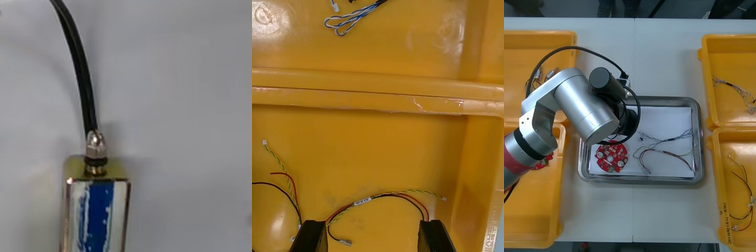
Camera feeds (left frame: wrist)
Tell me the distance from the viewpoint to the spot at pixel (170, 236). Give it in cm. Digits only.
14.9

Estimate the true distance between the short black lead @ (73, 35) and the spot at pixel (86, 97). Give it in cm. Digits only.
1.6

What depth does the camera see the short black lead @ (73, 35) at in cm? Digits only.
12.8

Camera distance of the spot at pixel (106, 223) in cm? Digits only.
13.3

How far is the spot at pixel (86, 97) from me, looking through this camera in cm? Digits only.
13.2

